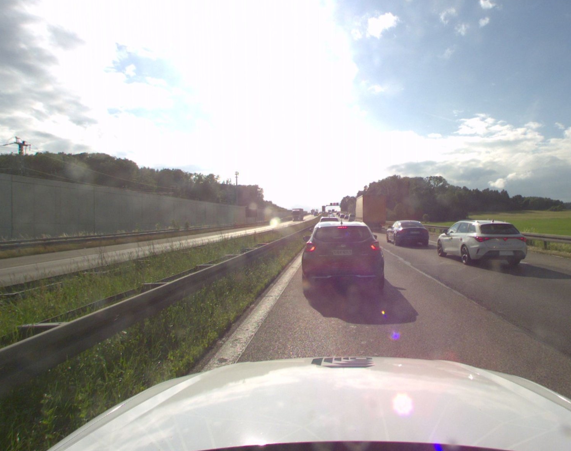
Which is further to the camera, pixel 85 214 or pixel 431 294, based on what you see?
pixel 85 214

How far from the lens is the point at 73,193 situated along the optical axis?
1547 inches

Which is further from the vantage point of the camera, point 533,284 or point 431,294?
point 533,284

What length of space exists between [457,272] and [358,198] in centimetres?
3152

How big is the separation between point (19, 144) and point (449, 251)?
6693 centimetres

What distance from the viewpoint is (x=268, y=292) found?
786cm

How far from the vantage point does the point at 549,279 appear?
8.04 meters

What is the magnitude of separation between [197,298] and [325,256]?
2684 mm

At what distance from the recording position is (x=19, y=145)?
201 ft

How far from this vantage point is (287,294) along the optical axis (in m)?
7.78

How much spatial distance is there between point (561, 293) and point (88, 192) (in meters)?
43.2

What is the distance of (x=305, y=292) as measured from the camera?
760cm

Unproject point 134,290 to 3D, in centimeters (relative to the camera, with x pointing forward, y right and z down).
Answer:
(517, -191, 82)

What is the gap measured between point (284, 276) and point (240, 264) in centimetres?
155

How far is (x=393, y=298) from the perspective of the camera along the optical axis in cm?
684

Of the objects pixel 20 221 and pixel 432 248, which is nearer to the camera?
pixel 432 248

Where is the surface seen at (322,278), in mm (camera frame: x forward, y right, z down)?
(7609, 809, 1074)

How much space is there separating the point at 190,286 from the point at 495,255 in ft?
28.8

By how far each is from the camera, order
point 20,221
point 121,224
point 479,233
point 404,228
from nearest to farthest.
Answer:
point 479,233
point 404,228
point 20,221
point 121,224

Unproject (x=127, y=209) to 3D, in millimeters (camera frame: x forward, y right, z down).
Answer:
(48717, -18789, -1949)

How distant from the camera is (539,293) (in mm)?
6642

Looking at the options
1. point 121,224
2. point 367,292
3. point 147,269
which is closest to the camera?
point 367,292

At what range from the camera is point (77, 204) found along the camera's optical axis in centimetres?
3975
